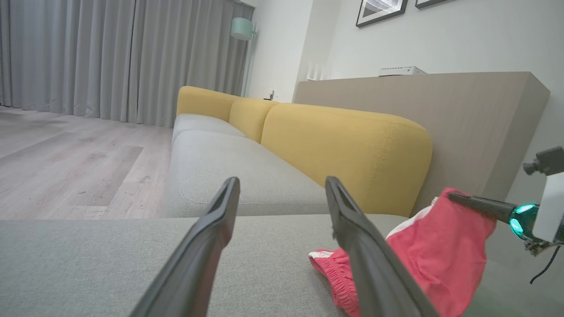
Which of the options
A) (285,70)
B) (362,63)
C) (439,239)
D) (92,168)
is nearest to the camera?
(439,239)

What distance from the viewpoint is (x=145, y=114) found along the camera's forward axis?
3.106 m

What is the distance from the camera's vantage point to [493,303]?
0.361 metres

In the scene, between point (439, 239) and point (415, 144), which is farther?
point (415, 144)

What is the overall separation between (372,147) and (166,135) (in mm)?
2683

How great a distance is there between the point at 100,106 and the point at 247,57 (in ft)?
7.244

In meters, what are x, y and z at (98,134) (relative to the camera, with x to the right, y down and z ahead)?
(-1.877, -0.348, 2.143)

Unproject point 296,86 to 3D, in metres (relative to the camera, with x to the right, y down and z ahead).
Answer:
(0.132, -0.736, 1.918)

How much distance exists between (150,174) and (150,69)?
90.32 inches

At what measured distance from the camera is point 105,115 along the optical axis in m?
2.901

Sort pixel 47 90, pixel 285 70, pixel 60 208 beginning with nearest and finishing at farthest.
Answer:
pixel 60 208 → pixel 285 70 → pixel 47 90

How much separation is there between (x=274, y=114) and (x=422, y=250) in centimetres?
133.5

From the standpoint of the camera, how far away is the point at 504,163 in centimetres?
71.1

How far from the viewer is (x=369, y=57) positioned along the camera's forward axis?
5.006ft

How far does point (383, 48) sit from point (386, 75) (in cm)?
49.7

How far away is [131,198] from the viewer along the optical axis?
1117mm

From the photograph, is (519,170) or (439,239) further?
(519,170)

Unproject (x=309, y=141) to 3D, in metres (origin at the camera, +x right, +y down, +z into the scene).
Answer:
(0.138, -0.132, 1.081)

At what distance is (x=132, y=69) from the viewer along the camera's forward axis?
288.3 centimetres

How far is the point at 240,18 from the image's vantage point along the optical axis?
2.768 meters

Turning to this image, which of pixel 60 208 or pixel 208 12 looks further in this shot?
pixel 208 12

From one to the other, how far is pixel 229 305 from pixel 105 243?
20.6cm

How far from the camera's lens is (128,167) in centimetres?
148.6
